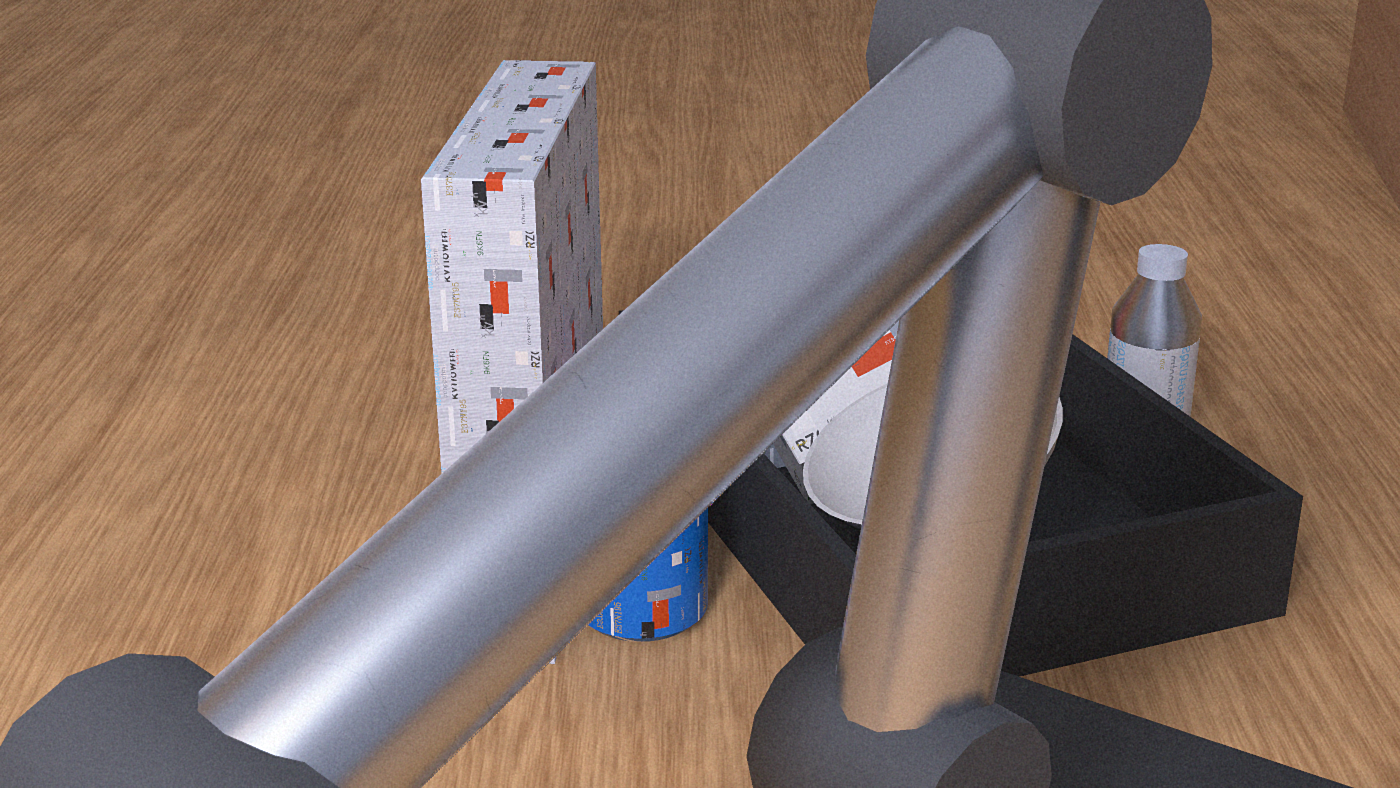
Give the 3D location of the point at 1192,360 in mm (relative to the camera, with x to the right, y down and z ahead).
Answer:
(311, -21, 1190)

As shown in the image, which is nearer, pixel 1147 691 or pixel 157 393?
pixel 1147 691

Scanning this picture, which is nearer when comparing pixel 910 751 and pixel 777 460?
pixel 910 751

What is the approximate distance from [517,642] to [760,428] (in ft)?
0.283

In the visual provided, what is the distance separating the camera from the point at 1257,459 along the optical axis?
121.5 cm

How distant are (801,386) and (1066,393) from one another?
0.748 meters

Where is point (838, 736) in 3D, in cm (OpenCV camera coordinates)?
(4.5, 11.1, 61.2)

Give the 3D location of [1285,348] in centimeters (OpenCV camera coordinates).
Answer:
(42.8, -3.3, 137.5)

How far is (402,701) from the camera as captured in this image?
0.434 meters

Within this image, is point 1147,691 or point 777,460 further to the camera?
point 777,460

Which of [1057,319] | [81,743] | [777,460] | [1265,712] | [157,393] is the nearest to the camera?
[81,743]

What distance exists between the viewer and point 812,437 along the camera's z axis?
1100mm

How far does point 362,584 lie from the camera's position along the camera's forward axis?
446 mm

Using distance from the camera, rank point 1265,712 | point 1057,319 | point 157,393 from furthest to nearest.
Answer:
point 157,393 > point 1265,712 > point 1057,319

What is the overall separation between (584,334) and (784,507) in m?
0.156

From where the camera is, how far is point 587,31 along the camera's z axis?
2225 millimetres

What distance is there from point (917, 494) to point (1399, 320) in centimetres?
96.3

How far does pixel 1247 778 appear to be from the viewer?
0.833 meters

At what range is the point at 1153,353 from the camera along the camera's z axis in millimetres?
1179

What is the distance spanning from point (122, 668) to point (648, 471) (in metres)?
0.134

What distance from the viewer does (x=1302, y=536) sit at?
3.686 feet

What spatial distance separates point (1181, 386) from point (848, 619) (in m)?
0.638

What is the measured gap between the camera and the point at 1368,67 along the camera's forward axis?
1.800 m
